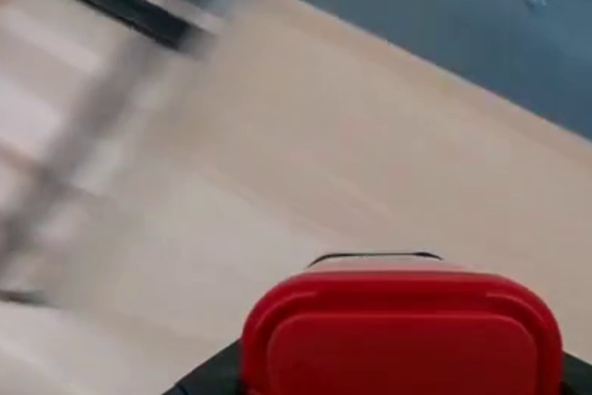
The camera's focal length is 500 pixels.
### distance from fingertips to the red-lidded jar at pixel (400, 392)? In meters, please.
0.037 m.

